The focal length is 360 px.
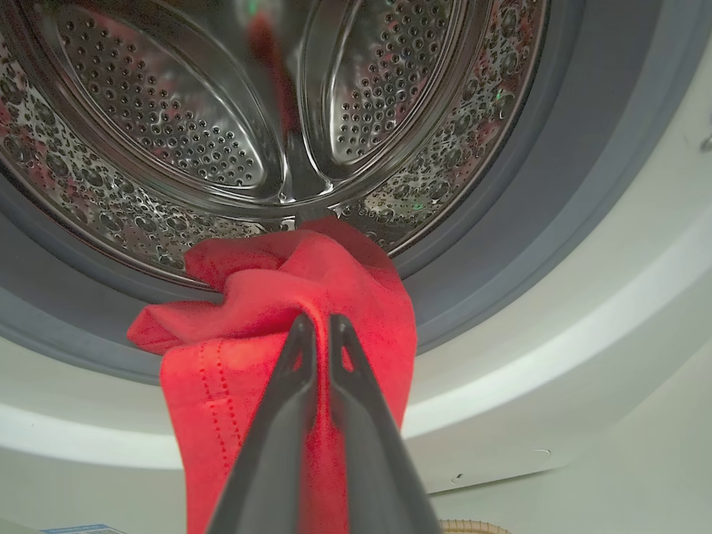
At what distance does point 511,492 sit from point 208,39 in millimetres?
640

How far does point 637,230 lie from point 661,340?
0.11 m

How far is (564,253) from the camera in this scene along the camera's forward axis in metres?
0.18

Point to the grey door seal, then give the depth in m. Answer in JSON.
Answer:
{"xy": [510, 245], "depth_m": 0.176}

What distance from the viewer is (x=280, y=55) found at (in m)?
0.39

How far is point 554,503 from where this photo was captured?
18.28 inches

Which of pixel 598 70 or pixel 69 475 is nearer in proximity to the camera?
pixel 598 70

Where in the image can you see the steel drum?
(153, 127)

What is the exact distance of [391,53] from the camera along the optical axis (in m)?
0.43

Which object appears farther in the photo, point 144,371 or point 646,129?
point 144,371

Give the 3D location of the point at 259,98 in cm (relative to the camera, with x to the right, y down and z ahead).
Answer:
(-11.2, -19.7, 42.2)

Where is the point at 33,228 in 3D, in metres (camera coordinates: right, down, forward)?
(-0.170, -0.021, 0.173)

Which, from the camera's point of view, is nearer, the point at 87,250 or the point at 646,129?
the point at 646,129

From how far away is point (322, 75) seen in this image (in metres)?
0.42

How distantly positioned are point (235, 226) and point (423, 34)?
313mm

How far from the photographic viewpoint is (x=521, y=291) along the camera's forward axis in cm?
19.9

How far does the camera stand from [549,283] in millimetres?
198

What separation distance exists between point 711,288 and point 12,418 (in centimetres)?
38.9

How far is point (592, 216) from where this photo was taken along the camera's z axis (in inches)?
6.60
